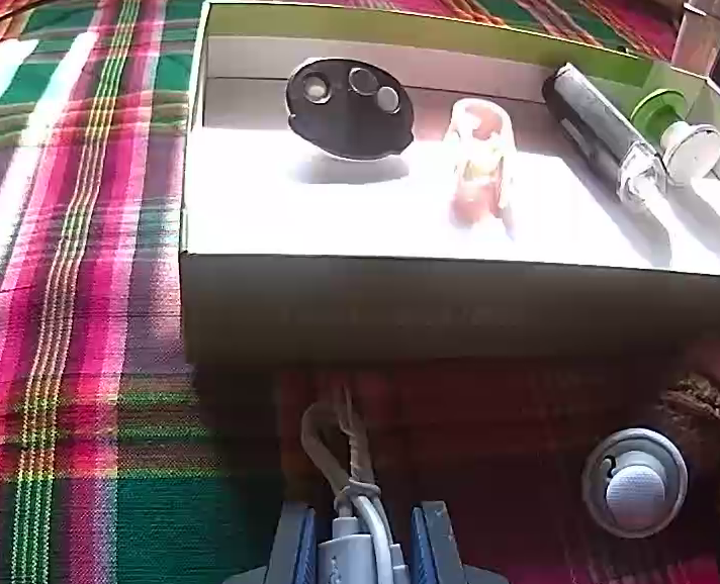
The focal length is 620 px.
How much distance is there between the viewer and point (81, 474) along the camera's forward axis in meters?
0.125

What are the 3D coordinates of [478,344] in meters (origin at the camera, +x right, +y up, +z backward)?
(0.031, -0.013, -0.160)

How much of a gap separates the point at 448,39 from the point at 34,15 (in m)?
0.221

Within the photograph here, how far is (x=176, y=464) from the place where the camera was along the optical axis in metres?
0.131

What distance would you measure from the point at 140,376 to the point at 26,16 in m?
0.256

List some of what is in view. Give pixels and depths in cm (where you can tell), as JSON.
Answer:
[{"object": "USB cable", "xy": [358, 567]}, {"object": "tray", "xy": [464, 309], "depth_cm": 14.9}]

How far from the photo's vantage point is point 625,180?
0.215 m

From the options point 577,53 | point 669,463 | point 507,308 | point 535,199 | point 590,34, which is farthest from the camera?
point 590,34

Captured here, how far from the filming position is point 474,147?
20.7cm

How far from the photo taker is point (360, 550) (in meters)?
0.107

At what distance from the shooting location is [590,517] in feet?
0.450

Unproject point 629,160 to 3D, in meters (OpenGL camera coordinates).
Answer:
(0.099, 0.051, -0.213)

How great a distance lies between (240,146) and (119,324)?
8.4 cm

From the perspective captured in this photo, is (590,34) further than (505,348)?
Yes

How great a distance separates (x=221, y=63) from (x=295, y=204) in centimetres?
8.7

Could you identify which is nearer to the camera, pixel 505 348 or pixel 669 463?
pixel 669 463

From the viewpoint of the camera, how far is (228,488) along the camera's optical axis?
0.424ft

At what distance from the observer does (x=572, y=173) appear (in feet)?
0.779
